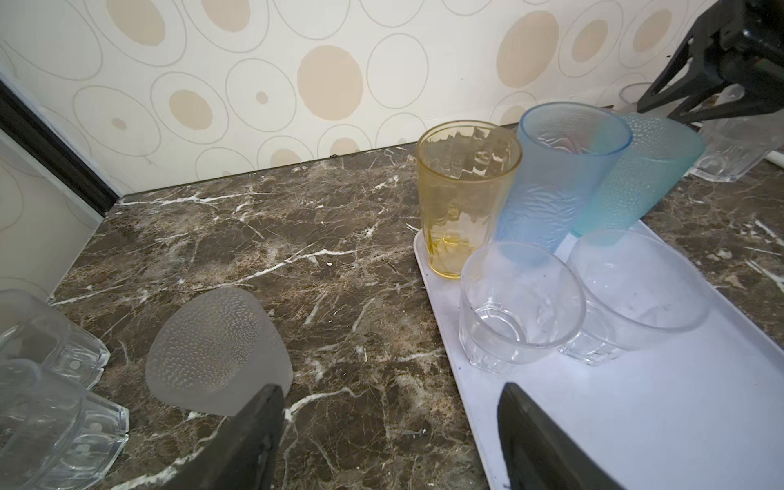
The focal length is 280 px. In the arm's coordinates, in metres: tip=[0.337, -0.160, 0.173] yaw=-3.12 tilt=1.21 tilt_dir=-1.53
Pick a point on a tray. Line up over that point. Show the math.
Tray: at (673, 415)
Going straight down, the gripper lands at: (399, 466)
Gap right in the image ≈ 0.220 m
Gap up in the image ≈ 0.024 m
Image right, in the arm's axes = (cos(yaw), sin(yaw)) = (cos(-3.12), sin(-3.12)) = (-1.000, -0.022)
Image up, in the arm's axes = (-sin(yaw), cos(yaw)) = (0.022, -1.000)
Move = gap right × image right + gap up × image up = 0.220 × (-1.000, -0.022) + 0.024 × (0.022, -1.000) = (-0.219, -0.029) m
Target = tip + move = (0.337, -0.160) + (-0.219, -0.029) = (0.118, -0.189) m
Distance to move = √((-0.219)² + (-0.029)²) = 0.221 m
Lined up before the move (within 0.02 m)? 0.221 ≥ 0.02, so no
